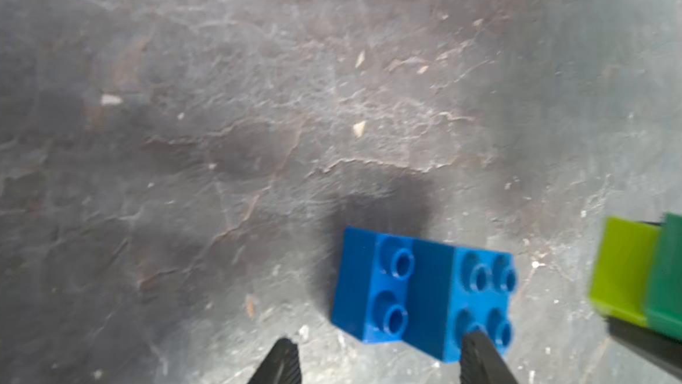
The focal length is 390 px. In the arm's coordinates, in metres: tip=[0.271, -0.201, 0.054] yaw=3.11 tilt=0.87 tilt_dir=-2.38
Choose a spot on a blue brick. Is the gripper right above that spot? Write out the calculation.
Blue brick: pixel (379, 260)
Where the gripper would land: (295, 317)
Gap right in the picture ≈ 0.018 m
Gap up in the picture ≈ 0.018 m
Picture right, in the arm's axes = (cos(yaw), sin(yaw)) = (cos(3.11), sin(3.11)) = (-1.000, 0.032)
Picture up, in the arm's axes = (-sin(yaw), cos(yaw)) = (-0.032, -1.000)
Move = gap right × picture right + gap up × picture up = 0.018 × (-1.000, 0.032) + 0.018 × (-0.032, -1.000) = (-0.019, -0.017) m
Goal = tip + move = (0.271, -0.201) + (-0.019, -0.017) = (0.252, -0.218) m
Length of the move = √((-0.019)² + (-0.017)²) = 0.025 m
Lined up (within 0.02 m)? 0.025 ≥ 0.02, so no
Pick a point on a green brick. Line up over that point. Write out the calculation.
Green brick: pixel (619, 283)
Where the gripper would land: (295, 317)
Gap right in the picture ≈ 0.094 m
Gap up in the picture ≈ 0.007 m
Picture right, in the arm's axes = (cos(yaw), sin(yaw)) = (cos(3.11), sin(3.11)) = (-1.000, 0.032)
Picture up, in the arm's axes = (-sin(yaw), cos(yaw)) = (-0.032, -1.000)
Move = gap right × picture right + gap up × picture up = 0.094 × (-1.000, 0.032) + 0.007 × (-0.032, -1.000) = (-0.094, -0.004) m
Goal = tip + move = (0.271, -0.201) + (-0.094, -0.004) = (0.177, -0.205) m
Length of the move = √((-0.094)² + (-0.004)²) = 0.094 m
Lined up before the move (within 0.02 m)? 0.094 ≥ 0.02, so no
